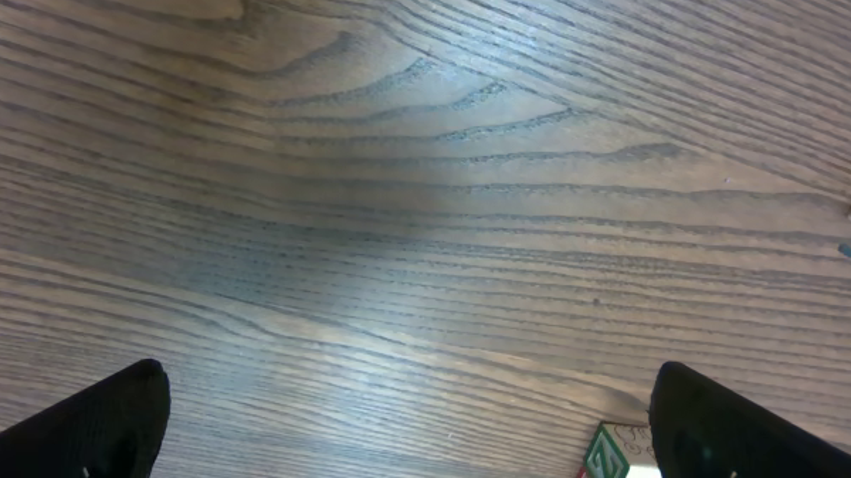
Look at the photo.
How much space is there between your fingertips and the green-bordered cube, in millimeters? 201
